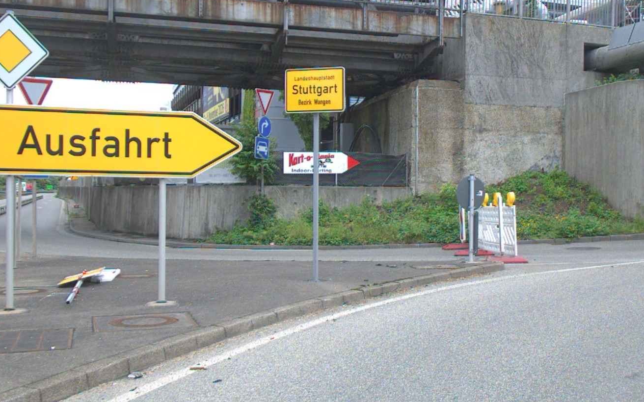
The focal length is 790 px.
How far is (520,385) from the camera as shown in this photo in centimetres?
636

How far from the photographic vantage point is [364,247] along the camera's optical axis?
20.9 meters

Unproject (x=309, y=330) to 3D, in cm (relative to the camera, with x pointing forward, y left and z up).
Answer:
(870, 13, -135)

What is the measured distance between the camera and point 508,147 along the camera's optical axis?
25.7 m

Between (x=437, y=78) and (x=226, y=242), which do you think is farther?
(x=437, y=78)

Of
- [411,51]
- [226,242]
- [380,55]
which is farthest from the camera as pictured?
[380,55]

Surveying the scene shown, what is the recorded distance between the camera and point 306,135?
57.6 metres

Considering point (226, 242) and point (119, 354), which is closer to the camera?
point (119, 354)

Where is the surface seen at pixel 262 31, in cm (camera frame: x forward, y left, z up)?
(2540, 188, 516)

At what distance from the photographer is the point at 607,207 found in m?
23.2

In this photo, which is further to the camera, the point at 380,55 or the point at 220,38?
the point at 380,55

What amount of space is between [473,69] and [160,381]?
20494 mm

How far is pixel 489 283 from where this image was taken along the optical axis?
12166 mm

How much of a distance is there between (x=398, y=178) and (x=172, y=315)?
653 inches

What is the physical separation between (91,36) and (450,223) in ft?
41.6

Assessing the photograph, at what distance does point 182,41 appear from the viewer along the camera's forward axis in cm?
2778

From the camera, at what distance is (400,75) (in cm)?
2795

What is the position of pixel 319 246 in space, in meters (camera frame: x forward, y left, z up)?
(21.38, 0.05, -1.17)

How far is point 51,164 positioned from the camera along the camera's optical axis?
9.23 metres

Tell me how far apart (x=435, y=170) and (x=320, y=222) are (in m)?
4.45

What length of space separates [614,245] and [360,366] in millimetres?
13173

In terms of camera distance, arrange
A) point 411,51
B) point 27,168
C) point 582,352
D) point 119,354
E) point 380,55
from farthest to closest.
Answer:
point 380,55 → point 411,51 → point 27,168 → point 582,352 → point 119,354

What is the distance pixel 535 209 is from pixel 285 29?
356 inches
